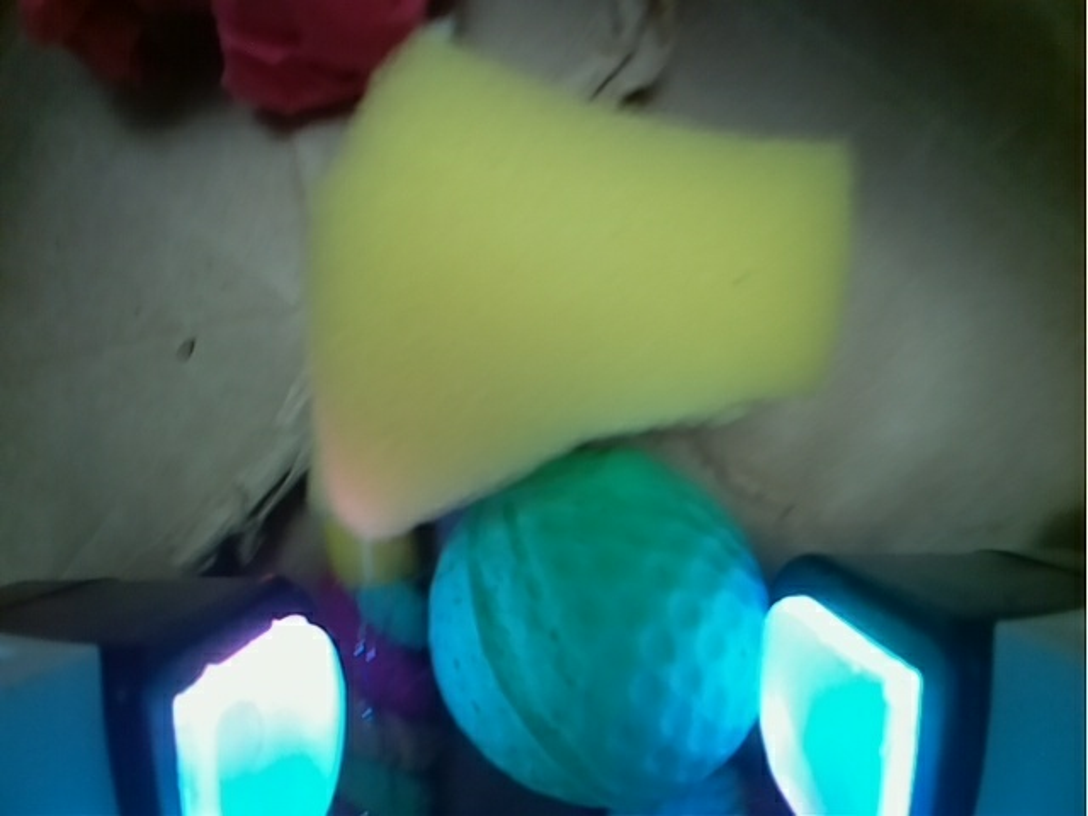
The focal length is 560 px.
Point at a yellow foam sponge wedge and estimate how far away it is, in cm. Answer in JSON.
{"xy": [561, 306], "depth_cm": 5.1}
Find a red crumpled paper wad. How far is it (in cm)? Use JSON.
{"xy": [291, 51], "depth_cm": 6.3}
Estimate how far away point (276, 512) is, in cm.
8.1
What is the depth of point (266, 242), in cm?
8.0
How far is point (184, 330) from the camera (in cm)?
8.0
